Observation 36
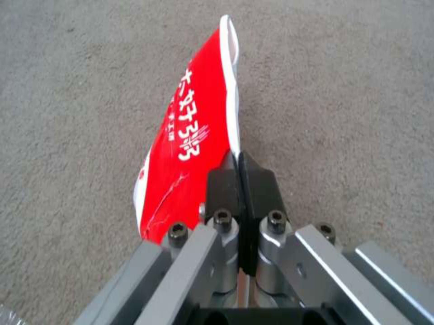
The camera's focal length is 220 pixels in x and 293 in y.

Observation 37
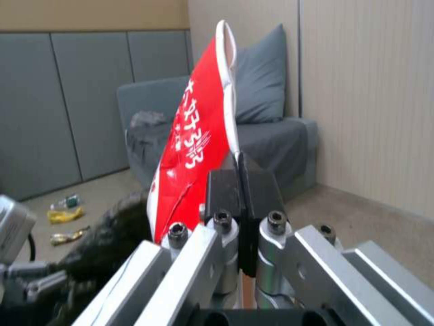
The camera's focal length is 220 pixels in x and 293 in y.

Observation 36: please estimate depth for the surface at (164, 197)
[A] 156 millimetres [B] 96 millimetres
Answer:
[A]
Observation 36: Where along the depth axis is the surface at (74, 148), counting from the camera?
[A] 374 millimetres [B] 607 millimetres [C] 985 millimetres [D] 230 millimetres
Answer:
[D]
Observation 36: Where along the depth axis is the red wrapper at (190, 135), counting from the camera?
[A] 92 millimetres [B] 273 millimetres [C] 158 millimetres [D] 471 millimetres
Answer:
[C]
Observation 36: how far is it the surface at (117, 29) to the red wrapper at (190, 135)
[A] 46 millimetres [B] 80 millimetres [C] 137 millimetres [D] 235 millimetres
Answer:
[D]
